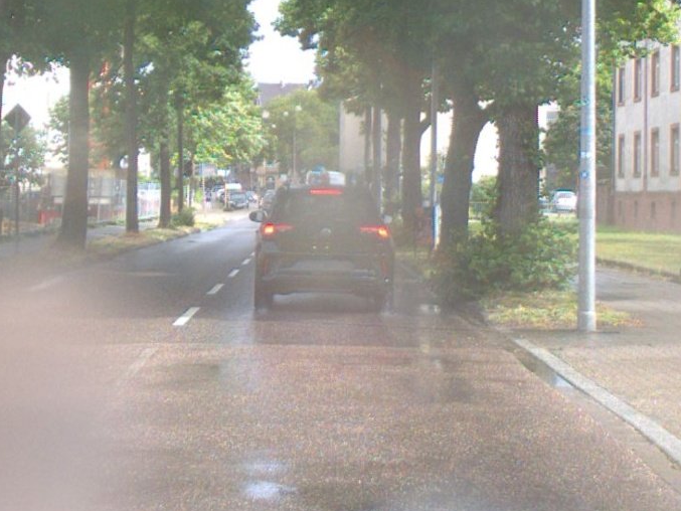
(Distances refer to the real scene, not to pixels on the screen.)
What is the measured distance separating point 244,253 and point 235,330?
89 centimetres

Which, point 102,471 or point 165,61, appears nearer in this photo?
point 102,471

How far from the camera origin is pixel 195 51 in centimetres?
6582

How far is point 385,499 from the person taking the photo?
7683 mm

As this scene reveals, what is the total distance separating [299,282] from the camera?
19.7m

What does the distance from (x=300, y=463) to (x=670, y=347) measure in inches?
274

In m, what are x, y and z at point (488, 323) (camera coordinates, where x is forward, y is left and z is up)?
(18.35, -1.67, -0.73)

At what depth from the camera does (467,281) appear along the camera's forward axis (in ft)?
71.9

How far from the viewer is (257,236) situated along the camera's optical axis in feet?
64.4

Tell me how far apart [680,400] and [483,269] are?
35.0ft

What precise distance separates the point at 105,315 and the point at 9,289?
21.3 ft

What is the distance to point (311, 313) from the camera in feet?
64.4

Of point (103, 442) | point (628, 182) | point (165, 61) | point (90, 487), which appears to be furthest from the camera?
point (628, 182)

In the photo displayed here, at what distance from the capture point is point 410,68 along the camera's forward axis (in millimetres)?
44134

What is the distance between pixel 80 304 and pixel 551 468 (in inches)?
531

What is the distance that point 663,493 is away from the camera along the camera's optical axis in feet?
26.2

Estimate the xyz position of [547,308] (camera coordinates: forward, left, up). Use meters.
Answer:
(19.08, -2.43, -0.59)

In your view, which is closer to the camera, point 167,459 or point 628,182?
point 167,459

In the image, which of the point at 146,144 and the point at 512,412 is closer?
the point at 512,412

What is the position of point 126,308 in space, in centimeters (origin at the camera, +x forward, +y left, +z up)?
(2014, 266, -62)

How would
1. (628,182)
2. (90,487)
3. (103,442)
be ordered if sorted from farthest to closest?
(628,182) > (103,442) > (90,487)

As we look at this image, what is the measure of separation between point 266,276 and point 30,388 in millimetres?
7867

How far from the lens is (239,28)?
2105 inches
